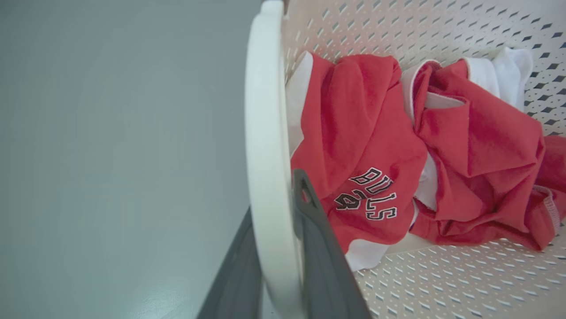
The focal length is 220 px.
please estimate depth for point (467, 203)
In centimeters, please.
about 17.0 centimeters
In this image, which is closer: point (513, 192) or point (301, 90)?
point (301, 90)
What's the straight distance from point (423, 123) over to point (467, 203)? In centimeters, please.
about 7.7 centimeters
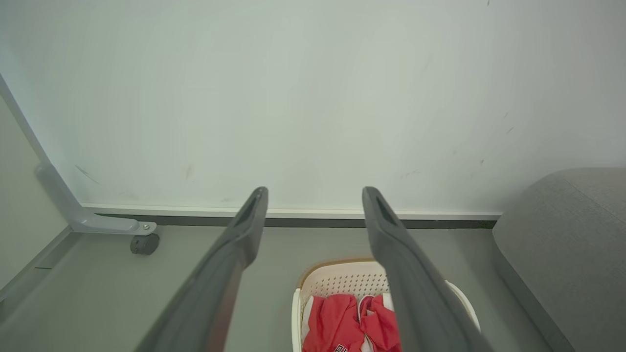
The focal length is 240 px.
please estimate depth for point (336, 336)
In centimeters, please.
about 43.8 centimeters
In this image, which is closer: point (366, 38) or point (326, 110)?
point (366, 38)
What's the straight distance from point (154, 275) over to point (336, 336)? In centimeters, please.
about 44.7 centimeters
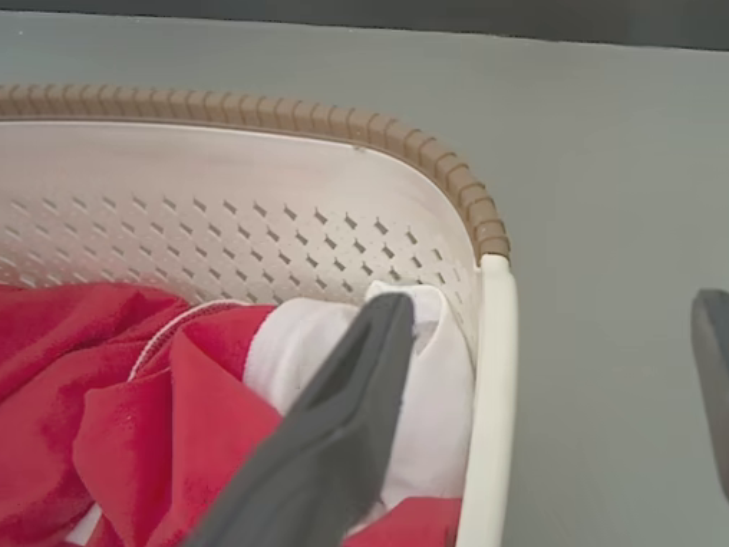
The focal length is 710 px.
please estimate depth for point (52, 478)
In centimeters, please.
about 28.6 centimeters
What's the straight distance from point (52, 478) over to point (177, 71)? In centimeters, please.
about 29.5 centimeters
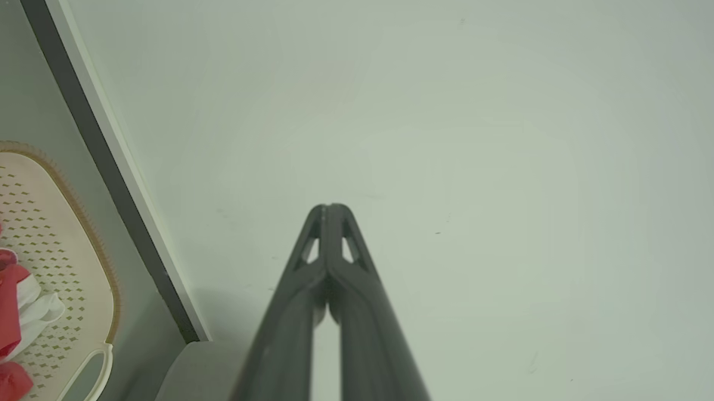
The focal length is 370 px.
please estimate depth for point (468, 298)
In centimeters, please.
about 75.9 centimeters
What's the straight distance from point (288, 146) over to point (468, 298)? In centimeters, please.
about 47.3 centimeters
